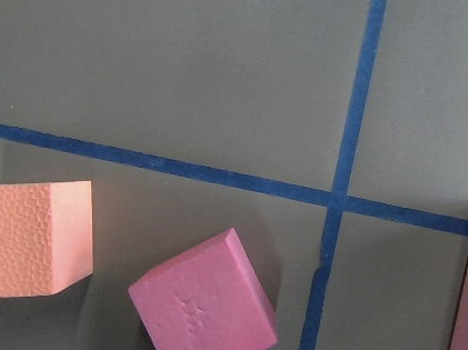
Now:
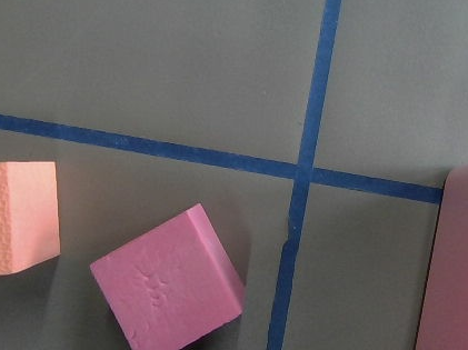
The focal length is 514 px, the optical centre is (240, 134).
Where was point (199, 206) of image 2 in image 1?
[233, 230]
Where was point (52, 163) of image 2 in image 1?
[89, 183]
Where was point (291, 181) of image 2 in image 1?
[325, 209]
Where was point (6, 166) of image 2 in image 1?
[49, 187]
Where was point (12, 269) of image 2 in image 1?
[52, 290]
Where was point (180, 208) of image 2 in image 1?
[214, 232]
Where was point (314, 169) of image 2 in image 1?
[347, 197]
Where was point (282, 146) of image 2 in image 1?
[317, 172]
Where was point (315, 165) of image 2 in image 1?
[349, 193]
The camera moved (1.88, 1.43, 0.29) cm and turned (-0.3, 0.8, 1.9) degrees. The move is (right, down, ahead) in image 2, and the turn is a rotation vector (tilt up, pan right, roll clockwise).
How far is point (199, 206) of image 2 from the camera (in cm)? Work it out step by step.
Match in image 1: (233, 230)
Lens distortion: small
With the camera's turn undone = (233, 230) rotated by (0.3, -0.8, -1.9) degrees = (229, 228)
Parallax in x = 229 − 199 = 30 px
Pixels from centre = 229 − 240 = -11 px
Depth = (focal length × move right − pixels from centre × move ahead) / parallax = (514 × 1.88 − (-11) × 0.29) / 30 = (966.32 − (-3.19)) / 30 = 969.51 / 30 = 32.3 cm
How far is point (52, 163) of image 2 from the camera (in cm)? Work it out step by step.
Match in image 1: (89, 183)
Lens distortion: small
With the camera's turn undone = (89, 183) rotated by (0.3, -0.8, -1.9) degrees = (83, 186)
Parallax in x = 83 − 52 = 31 px
Pixels from centre = 83 − 240 = -157 px
Depth = (focal length × move right − pixels from centre × move ahead) / parallax = (514 × 1.88 − (-157) × 0.29) / 31 = (966.32 − (-45.53)) / 31 = 1011.85 / 31 = 32.6 cm
